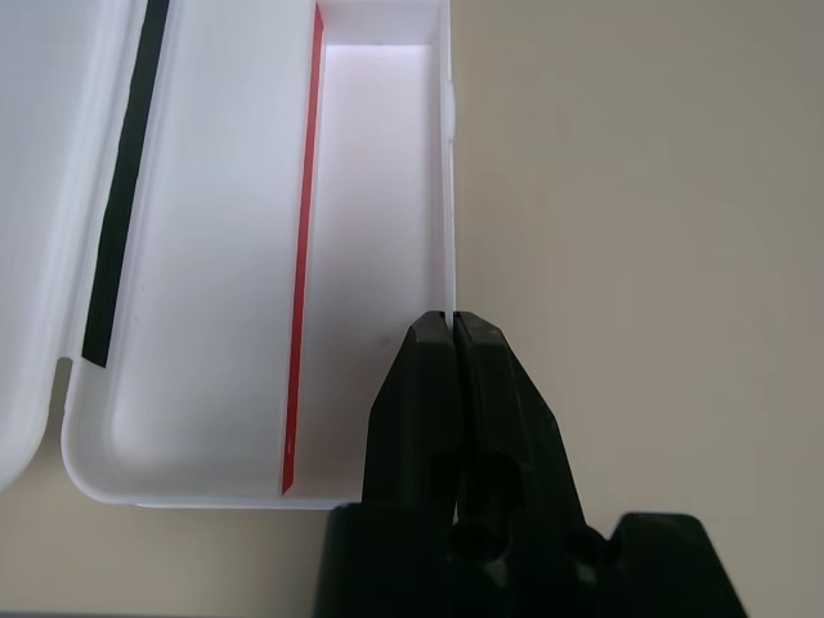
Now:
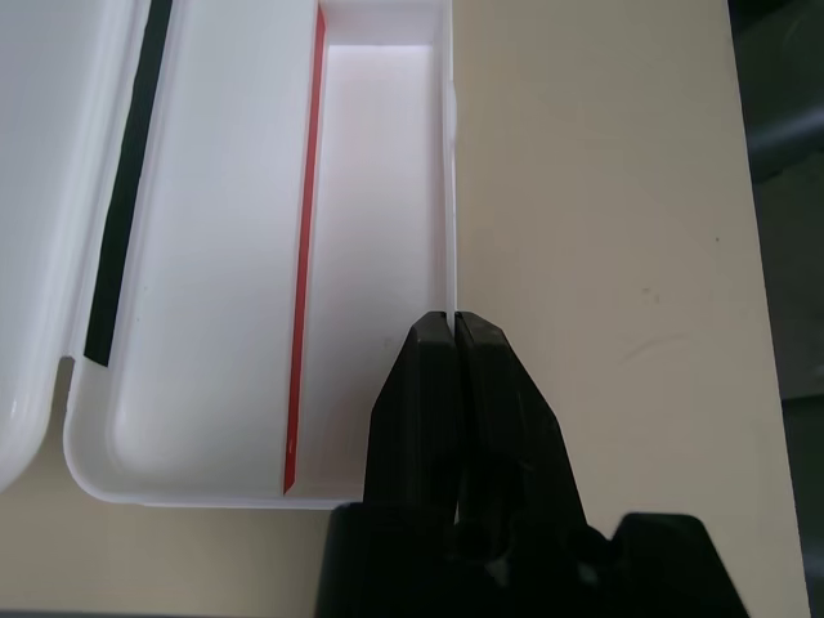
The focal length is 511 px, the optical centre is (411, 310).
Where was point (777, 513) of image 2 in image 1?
out of view
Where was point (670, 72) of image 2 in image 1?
out of view
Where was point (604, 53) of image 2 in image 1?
out of view
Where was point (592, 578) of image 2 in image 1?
on the gripper
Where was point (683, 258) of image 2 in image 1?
out of view
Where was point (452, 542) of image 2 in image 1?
on the gripper
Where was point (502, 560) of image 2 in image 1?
on the gripper
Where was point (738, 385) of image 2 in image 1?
out of view
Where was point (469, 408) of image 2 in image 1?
on the gripper
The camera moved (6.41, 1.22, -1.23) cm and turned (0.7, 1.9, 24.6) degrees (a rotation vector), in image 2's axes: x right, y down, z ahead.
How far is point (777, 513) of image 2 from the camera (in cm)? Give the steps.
Match in image 1: out of view, so can't triangulate
Estimated depth: about 11.6 cm
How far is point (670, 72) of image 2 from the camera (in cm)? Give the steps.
Match in image 1: out of view, so can't triangulate
Estimated depth: about 14.5 cm
